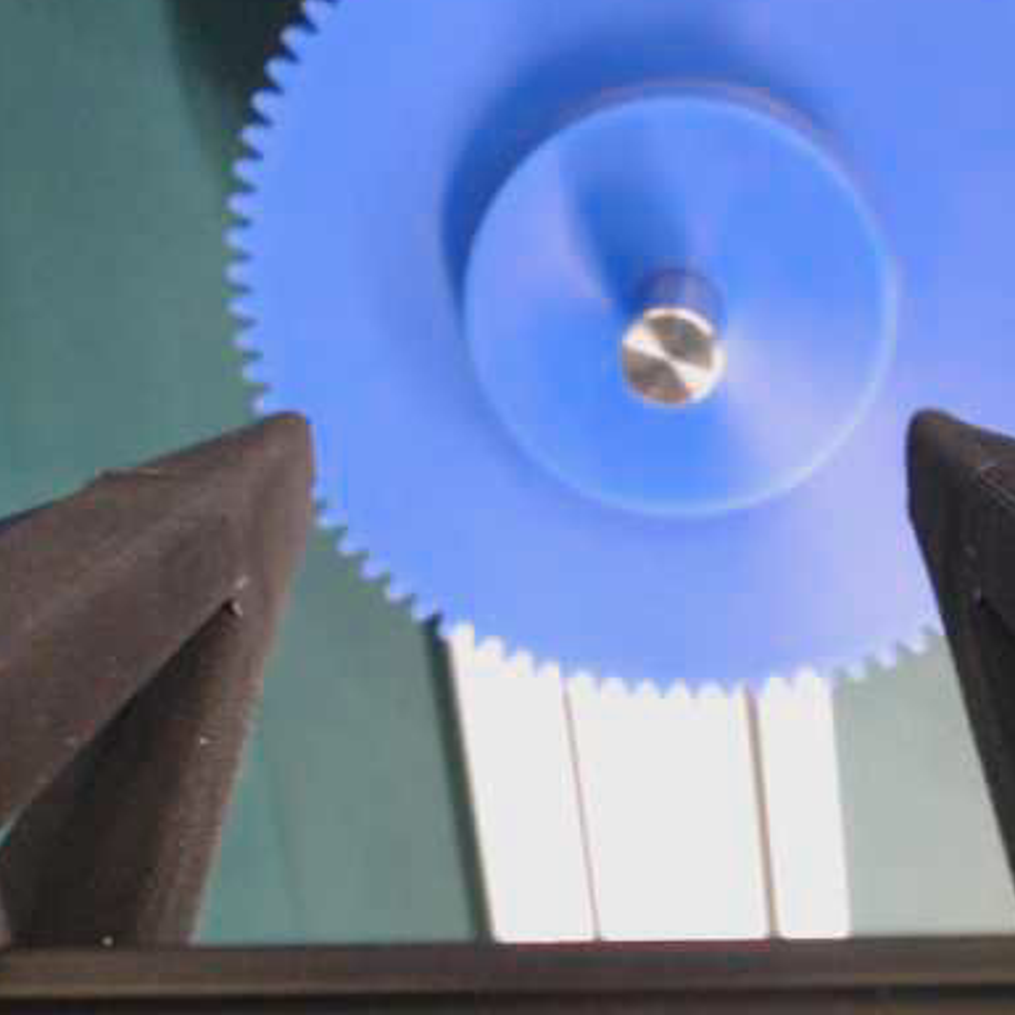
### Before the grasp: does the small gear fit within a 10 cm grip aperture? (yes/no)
yes

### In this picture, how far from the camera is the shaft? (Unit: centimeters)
19.9

